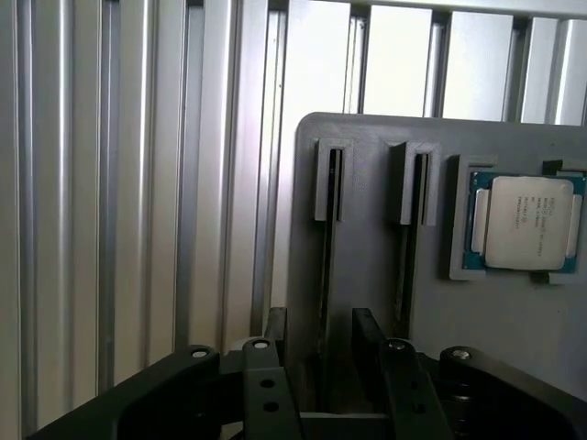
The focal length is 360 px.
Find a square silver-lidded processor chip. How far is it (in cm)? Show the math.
Location: (530, 208)
Edges: (524, 270), (533, 177)
Size in the image = sqrt((533 - 524)**2 + (270 - 177)**2) = 93 px
True size ~ 4.2 cm
Distance = focal length * true size / size in the image = 360 * 4.2 / 93 = 16.3 cm
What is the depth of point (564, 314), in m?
0.179
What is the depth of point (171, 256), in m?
0.183
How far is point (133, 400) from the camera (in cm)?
8.1
